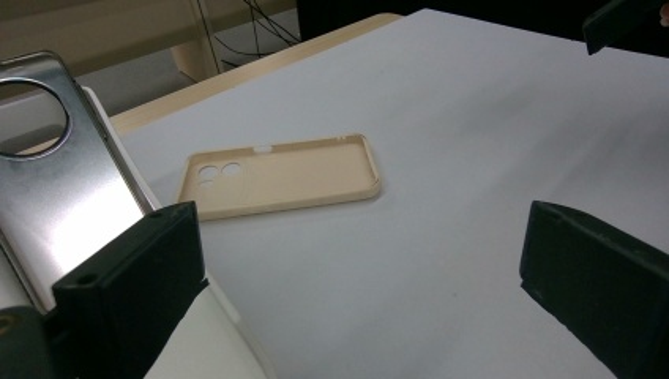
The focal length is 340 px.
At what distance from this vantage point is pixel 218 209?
278 mm

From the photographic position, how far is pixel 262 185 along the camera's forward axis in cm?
29.6

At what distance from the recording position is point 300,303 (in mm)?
214

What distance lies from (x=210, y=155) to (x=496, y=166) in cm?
26.2

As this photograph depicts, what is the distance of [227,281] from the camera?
228 millimetres

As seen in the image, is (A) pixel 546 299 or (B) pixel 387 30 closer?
(A) pixel 546 299

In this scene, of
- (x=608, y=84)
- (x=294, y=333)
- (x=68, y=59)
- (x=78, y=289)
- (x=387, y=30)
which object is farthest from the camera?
(x=68, y=59)

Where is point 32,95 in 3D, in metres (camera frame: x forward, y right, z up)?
(0.232, -0.206, 0.065)

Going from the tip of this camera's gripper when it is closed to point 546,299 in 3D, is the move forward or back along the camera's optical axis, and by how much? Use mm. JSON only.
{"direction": "back", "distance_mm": 34}

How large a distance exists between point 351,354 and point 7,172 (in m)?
0.239

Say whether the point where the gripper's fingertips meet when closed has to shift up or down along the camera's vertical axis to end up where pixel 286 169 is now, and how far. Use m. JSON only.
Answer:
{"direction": "up", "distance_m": 0.026}

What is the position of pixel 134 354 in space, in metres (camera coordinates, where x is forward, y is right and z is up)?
(0.065, -0.038, -0.031)

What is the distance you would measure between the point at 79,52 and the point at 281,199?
60.29 inches

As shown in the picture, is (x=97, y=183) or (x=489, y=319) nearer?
(x=489, y=319)

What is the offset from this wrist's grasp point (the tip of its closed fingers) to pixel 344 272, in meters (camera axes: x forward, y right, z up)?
(0.116, -0.003, -0.048)

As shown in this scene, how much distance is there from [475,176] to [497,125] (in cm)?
8.8

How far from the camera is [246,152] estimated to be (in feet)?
1.074

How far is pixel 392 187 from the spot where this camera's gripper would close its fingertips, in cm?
18.0

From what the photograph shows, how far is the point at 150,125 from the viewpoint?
384 millimetres

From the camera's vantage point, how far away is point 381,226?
0.257 meters

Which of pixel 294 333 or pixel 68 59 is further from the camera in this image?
pixel 68 59

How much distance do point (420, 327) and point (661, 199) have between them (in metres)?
0.225

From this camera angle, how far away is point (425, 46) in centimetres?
49.8

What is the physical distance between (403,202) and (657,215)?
186mm

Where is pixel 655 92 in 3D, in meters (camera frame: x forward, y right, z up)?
(0.372, 0.351, 0.107)

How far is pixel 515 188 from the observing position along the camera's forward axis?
28.1 centimetres

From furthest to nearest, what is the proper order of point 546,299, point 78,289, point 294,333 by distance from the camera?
point 294,333, point 546,299, point 78,289
